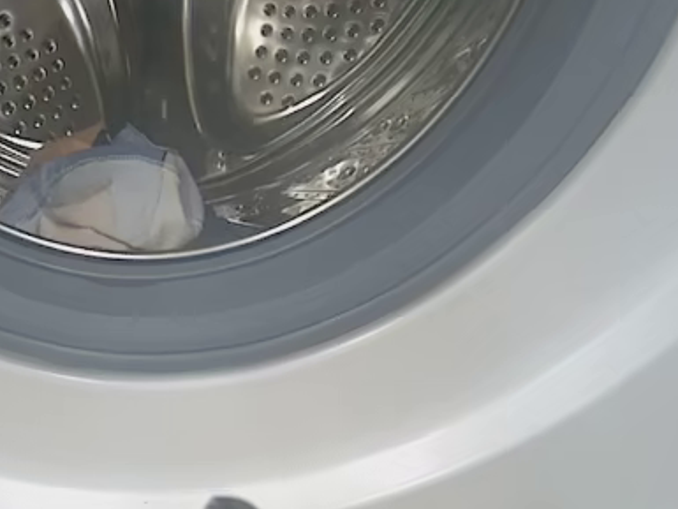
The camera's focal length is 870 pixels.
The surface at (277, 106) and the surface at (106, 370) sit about 357 millimeters from each other.
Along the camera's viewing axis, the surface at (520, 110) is 343 millimeters out.
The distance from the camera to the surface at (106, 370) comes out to 357 millimeters.
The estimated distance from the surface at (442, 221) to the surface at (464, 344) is 58 millimeters.
